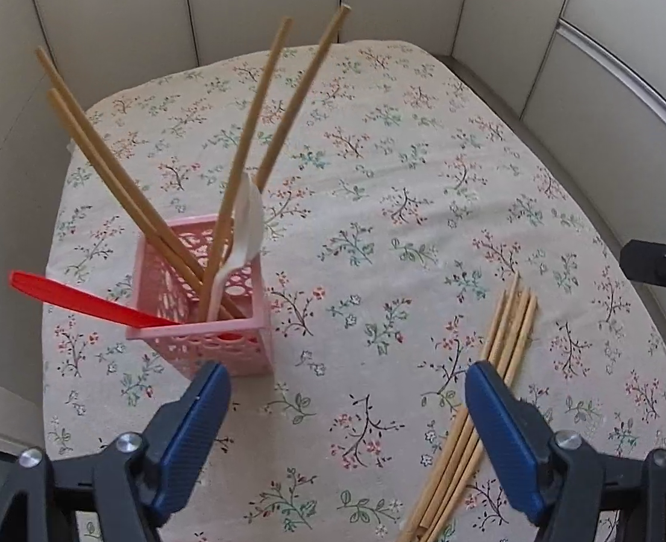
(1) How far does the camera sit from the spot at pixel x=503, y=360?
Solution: I'd estimate 26.8 centimetres.
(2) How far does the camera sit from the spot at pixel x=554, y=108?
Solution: I'd estimate 73.1 centimetres.
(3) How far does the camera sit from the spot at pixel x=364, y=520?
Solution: I'd estimate 21.1 centimetres.
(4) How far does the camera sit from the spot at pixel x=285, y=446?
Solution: I'd estimate 23.7 centimetres.
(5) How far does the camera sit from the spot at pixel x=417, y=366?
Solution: I'd estimate 27.3 centimetres.
